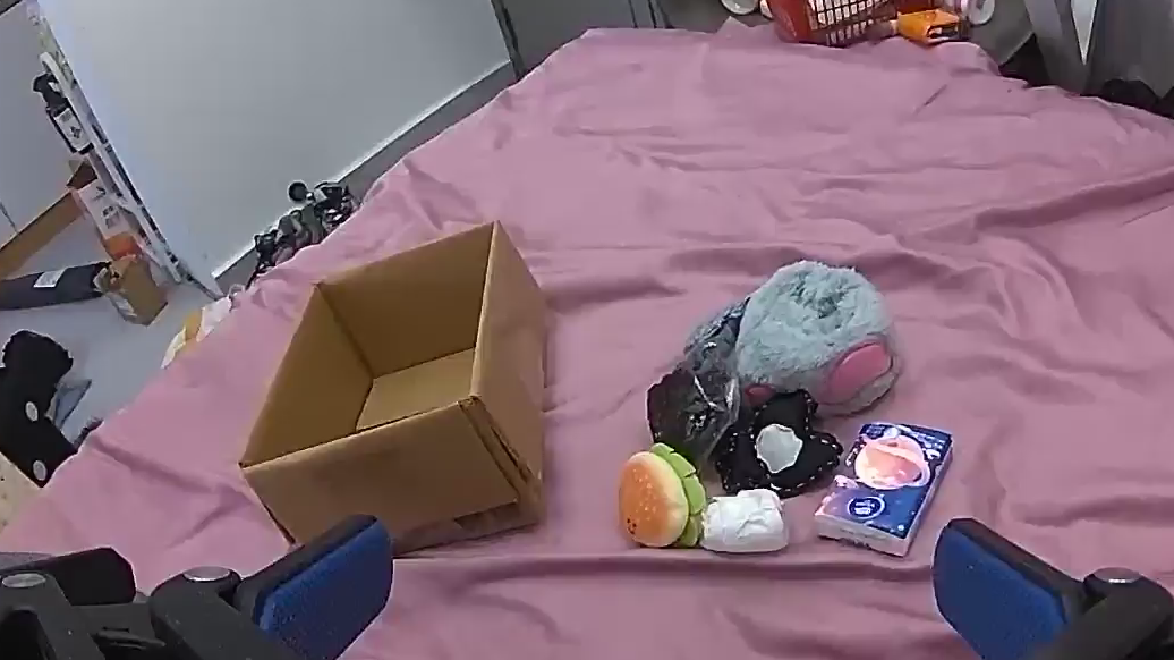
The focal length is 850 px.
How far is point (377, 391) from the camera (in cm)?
59.7
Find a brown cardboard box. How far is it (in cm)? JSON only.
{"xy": [406, 387], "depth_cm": 59.1}
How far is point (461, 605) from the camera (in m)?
0.430
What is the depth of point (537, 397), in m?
0.503
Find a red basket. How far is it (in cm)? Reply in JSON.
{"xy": [834, 14], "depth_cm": 83.2}
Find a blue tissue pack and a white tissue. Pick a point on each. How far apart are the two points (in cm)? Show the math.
Blue tissue pack: at (877, 500), depth: about 39.9 cm
White tissue: at (746, 521), depth: about 39.4 cm
Offset in the image plane: about 6.6 cm
Depth offset = 39.9 - 39.4 = 0.5 cm
Distance = sqrt(offset in the image plane^2 + depth offset^2) = sqrt(6.6^2 + 0.5^2) = 6.6 cm
